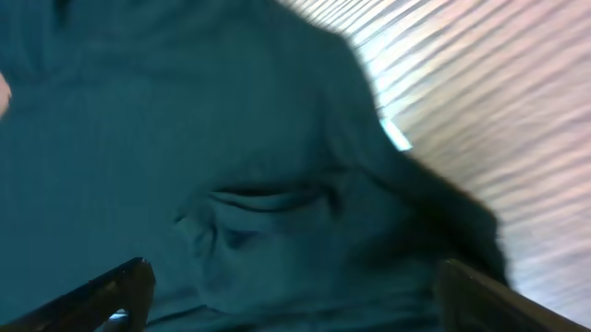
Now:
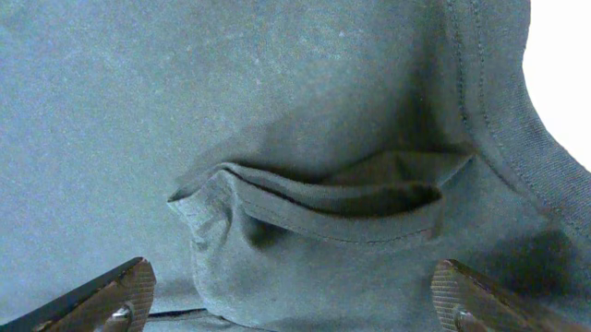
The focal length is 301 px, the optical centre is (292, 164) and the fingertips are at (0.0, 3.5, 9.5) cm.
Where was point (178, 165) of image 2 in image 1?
[179, 199]
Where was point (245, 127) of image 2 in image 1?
[221, 169]
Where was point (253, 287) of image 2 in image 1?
[236, 282]
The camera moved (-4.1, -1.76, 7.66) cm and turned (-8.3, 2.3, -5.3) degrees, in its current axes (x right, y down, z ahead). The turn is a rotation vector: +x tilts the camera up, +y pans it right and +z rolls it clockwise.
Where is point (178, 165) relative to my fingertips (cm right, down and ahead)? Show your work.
Same point in image 1: (179, 199)
Lens distortion: small
Corrected for the turn = (179, 199) rotated by (8.3, -2.3, 5.3) degrees = (165, 144)
Disparity in y = 144 - 165 = -21 px
Pixels from centre = 144 - 164 = -20 px
Depth = (focal length * move down - pixels from centre * move ahead) / disparity = (301 * (-1.76) - (-20) * 7.66) / (-21) = (-529.76 - (-153.2)) / (-21) = -376.56 / (-21) = 17.9 cm
Right of the camera = (x - centre x) * depth / focal length = (178 - 292) * 17.9 / 301 = -6.8 cm
Down from the camera = (y - centre y) * depth / focal length = (165 - 164) * 17.9 / 301 = 0.1 cm
From the fingertips = (right, down, depth) - fingertips = (-6.8, 0.1, 17.9) - (0.0, 3.5, 9.5) = (-6.8, -3.4, 8.4) cm
Would closing now pinch that exact spot? no
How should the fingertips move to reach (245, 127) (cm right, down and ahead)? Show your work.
Same point in image 1: (221, 169)
Lens distortion: small
Corrected for the turn = (221, 169) rotated by (8.3, -2.3, 5.3) degrees = (209, 118)
Disparity in x = 209 - 245 = -36 px
Pixels from centre = 209 - 292 = -83 px
Depth = (focal length * move right - pixels from centre * move ahead) / disparity = (301 * (-4.1) - (-83) * 7.66) / (-36) = (-1234.1 - (-635.78)) / (-36) = -598.32 / (-36) = 16.6 cm
Right of the camera = (x - centre x) * depth / focal length = (245 - 292) * 16.6 / 301 = -2.6 cm
Down from the camera = (y - centre y) * depth / focal length = (127 - 164) * 16.6 / 301 = -2.0 cm
From the fingertips = (right, down, depth) - fingertips = (-2.6, -2.0, 16.6) - (0.0, 3.5, 9.5) = (-2.6, -5.5, 7.1) cm
Would closing now pinch that exact spot? no
